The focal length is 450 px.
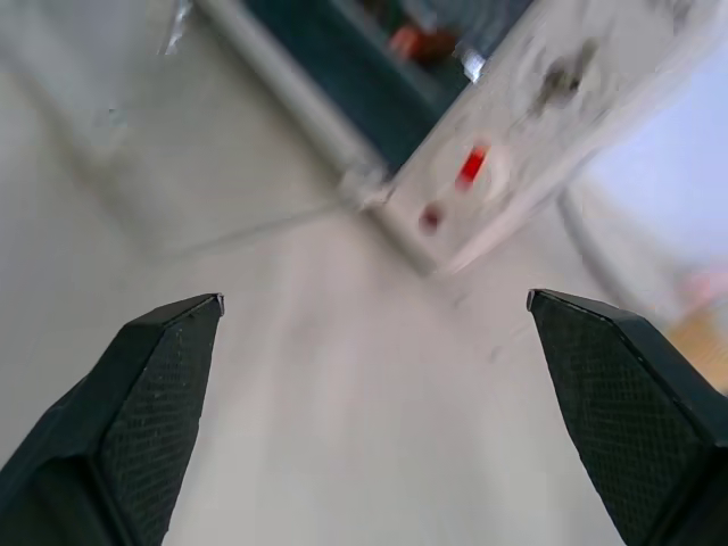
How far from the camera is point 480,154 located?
23.1 cm

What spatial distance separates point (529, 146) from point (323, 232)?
0.12 meters

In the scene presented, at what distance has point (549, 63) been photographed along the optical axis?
0.20 m

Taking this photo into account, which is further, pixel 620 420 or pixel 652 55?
pixel 652 55

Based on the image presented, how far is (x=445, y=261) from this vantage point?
0.25 meters

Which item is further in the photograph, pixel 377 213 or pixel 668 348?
pixel 377 213

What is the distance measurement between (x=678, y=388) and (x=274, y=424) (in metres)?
0.15

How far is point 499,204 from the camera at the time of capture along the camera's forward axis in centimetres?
22.4

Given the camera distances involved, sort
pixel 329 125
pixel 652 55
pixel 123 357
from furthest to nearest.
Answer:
pixel 329 125 → pixel 652 55 → pixel 123 357

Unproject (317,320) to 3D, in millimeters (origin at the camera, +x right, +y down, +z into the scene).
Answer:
(-21, 24, 229)

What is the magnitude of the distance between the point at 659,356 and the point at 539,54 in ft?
0.59

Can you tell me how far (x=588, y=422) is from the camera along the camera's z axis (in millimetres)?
78

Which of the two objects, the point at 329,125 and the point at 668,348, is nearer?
the point at 668,348

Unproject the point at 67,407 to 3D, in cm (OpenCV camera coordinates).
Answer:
(-3.9, 1.8, 5.9)

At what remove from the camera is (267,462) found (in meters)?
0.17

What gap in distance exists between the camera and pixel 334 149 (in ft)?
0.87

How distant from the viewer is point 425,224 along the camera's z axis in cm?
25.5

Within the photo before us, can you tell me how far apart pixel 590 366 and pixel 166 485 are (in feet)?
0.24

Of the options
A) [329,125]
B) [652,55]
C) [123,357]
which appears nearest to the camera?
[123,357]

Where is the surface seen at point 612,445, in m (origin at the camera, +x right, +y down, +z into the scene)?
(0.041, 0.028, 0.072)

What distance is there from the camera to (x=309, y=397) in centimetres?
19.8

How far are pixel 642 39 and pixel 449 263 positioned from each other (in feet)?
0.43
